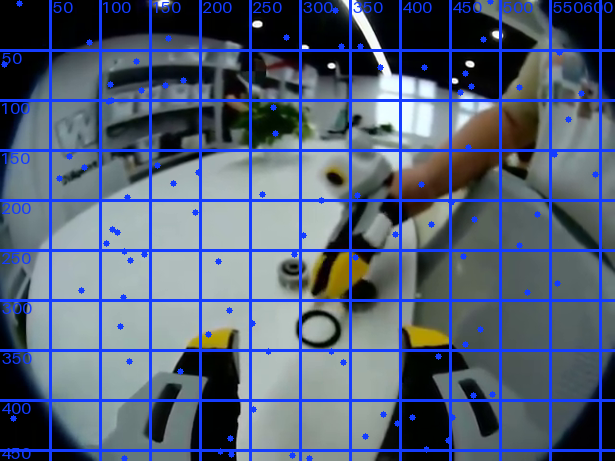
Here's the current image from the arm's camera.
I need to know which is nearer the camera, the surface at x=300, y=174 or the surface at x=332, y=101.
surface at x=300, y=174
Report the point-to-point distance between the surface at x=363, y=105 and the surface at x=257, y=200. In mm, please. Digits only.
5089
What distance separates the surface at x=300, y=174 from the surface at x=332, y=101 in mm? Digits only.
4796
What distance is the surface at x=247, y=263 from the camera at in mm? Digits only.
288
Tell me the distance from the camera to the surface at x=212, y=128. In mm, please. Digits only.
2449
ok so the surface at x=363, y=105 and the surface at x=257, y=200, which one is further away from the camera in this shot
surface at x=363, y=105
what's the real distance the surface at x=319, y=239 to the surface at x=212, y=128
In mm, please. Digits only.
3046
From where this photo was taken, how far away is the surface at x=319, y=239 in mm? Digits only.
349
